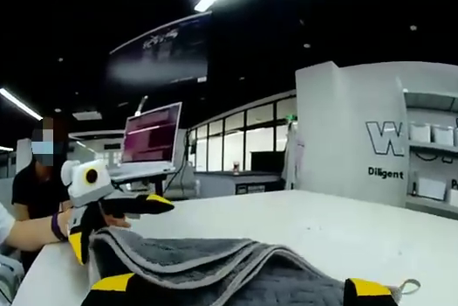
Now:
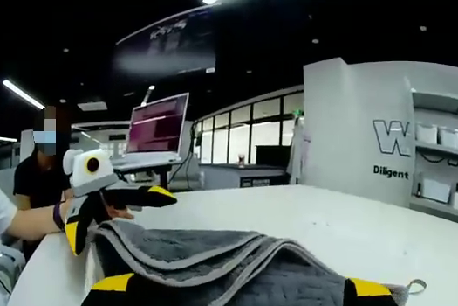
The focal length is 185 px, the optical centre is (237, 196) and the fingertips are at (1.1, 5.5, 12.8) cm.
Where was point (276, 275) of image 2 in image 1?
[268, 281]
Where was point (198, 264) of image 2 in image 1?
[192, 270]
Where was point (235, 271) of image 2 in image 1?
[228, 277]
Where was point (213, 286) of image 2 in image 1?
[207, 292]
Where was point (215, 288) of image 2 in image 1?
[209, 293]
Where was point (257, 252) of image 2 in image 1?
[249, 258]
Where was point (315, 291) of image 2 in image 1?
[307, 295]
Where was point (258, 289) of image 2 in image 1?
[251, 295]
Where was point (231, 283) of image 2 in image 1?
[224, 289]
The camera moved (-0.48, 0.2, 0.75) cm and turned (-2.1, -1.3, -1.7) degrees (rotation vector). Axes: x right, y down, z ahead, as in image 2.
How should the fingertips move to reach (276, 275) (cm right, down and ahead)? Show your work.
Match in image 1: (268, 281)
Lens distortion: small
Without the rotation = (268, 281) rotated by (2.1, 1.3, 1.7) degrees = (269, 274)
Disparity in x = 269 - 276 = -7 px, too small to triangulate
Depth by eye: about 17.1 cm
Right of the camera: about 3.9 cm
Down from the camera: about 8.0 cm
Offset = (right, down, depth) - fingertips = (3.9, 8.0, 17.1) - (1.1, 5.5, 12.8) = (2.8, 2.5, 4.3) cm
Is that point where the fingertips would close? no
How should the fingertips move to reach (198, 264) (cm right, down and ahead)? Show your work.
Match in image 1: (192, 270)
Lens distortion: small
Without the rotation = (192, 270) rotated by (2.1, 1.3, 1.7) degrees = (195, 261)
Disparity in x = 195 - 198 = -3 px, too small to triangulate
Depth by eye: about 14.8 cm
Right of the camera: about -3.3 cm
Down from the camera: about 5.8 cm
Offset = (right, down, depth) - fingertips = (-3.3, 5.8, 14.8) - (1.1, 5.5, 12.8) = (-4.4, 0.3, 2.0) cm
Is that point where the fingertips would close? no
